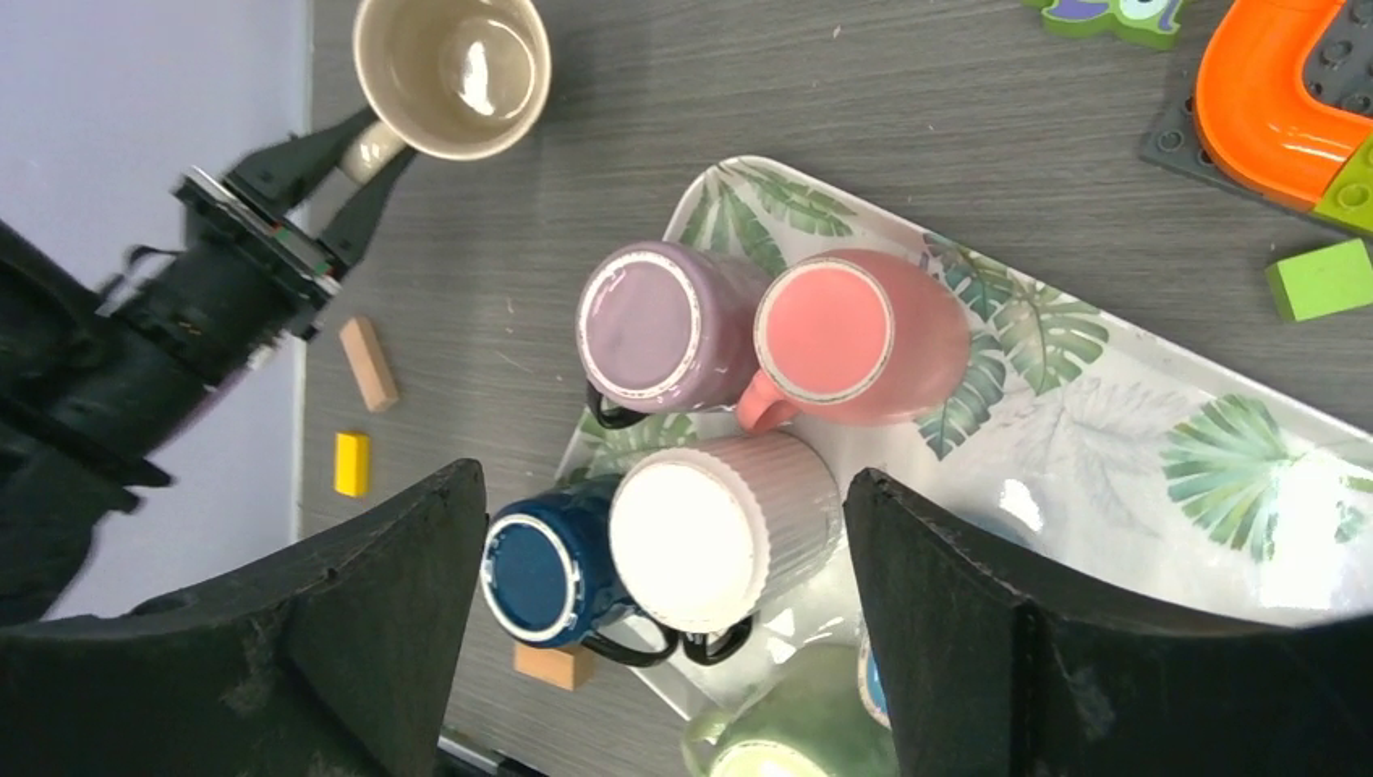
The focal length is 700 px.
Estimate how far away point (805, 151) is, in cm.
38.3
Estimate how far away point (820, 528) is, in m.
0.347
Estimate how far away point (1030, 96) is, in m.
0.328
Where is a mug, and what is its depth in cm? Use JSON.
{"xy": [860, 327], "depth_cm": 26.4}
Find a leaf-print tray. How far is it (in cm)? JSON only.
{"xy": [1103, 449], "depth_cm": 31.4}
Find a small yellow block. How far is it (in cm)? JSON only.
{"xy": [355, 445], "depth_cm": 57.5}
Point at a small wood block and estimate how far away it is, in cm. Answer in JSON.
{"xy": [360, 332], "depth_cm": 55.9}
